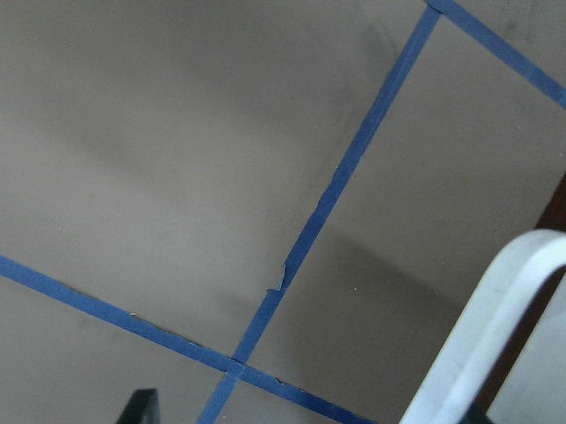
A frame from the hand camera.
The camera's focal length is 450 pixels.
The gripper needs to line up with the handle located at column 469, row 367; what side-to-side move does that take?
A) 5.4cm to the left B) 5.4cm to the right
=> B) 5.4cm to the right
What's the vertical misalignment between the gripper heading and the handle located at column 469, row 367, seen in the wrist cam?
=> 1.8cm up
